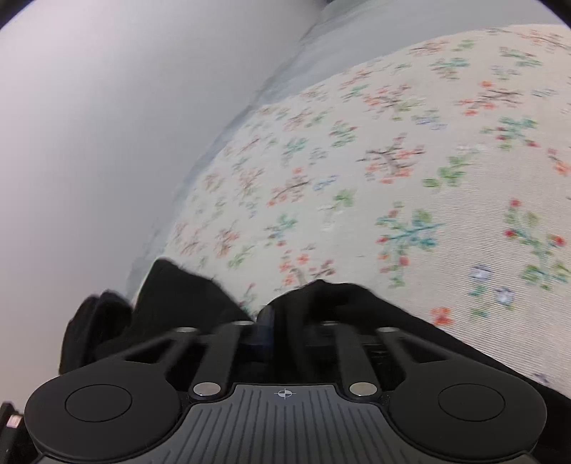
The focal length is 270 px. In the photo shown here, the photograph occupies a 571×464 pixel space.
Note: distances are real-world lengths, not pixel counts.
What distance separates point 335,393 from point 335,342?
0.026 metres

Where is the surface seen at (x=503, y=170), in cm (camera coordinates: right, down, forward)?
(13.4, -4.8, 12.1)

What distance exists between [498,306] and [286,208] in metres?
0.209

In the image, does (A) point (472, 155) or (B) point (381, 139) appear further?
(B) point (381, 139)

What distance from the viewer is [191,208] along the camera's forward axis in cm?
50.6

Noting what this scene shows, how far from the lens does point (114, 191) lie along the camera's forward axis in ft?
2.418

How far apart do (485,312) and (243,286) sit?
20.8 centimetres

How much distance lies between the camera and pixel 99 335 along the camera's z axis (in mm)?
377

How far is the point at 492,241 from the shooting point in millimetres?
114

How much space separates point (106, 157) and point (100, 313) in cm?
59.4

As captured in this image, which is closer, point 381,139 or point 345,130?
point 381,139

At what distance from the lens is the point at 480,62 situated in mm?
163

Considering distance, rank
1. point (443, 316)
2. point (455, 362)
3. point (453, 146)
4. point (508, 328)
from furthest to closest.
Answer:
point (453, 146) → point (443, 316) → point (508, 328) → point (455, 362)

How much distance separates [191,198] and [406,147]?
462 millimetres

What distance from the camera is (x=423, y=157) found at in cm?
17.3

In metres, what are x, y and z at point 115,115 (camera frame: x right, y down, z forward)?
(-0.619, -0.473, 0.722)

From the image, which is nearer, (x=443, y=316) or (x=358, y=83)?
(x=443, y=316)

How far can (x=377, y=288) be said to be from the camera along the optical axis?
15.6 cm

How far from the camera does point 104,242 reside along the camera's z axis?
0.720 m

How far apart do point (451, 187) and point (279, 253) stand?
0.154m

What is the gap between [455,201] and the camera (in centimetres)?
14.1

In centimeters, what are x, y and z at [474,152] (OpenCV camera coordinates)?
(12.7, -6.5, 14.2)

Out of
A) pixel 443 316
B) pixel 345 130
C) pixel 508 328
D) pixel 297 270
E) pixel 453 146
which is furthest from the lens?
pixel 345 130
